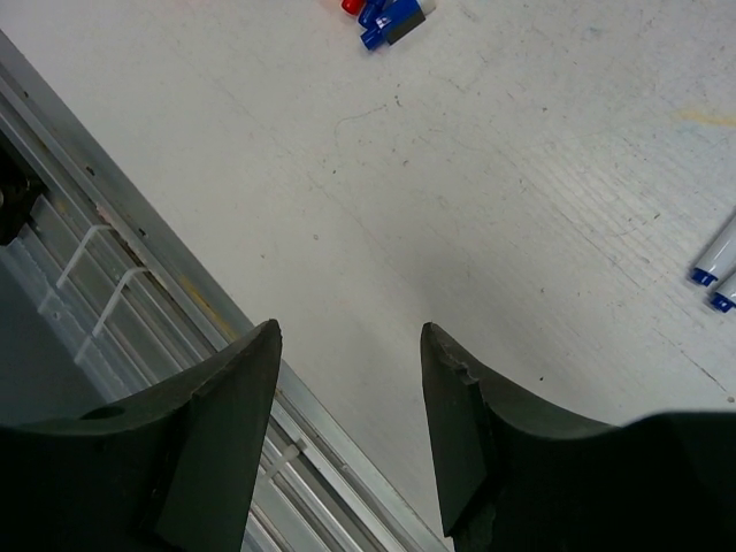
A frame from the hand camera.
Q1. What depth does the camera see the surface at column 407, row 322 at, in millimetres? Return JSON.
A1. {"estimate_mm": 244}

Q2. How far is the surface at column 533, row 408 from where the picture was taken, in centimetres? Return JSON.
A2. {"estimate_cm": 7.9}

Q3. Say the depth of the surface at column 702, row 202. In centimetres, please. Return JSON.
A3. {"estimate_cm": 19.3}

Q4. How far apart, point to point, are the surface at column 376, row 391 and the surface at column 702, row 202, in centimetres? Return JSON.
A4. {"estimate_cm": 18.0}

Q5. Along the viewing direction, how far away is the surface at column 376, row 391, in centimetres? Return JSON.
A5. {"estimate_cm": 25.2}

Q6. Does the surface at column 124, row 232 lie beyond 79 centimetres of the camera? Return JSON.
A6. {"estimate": false}

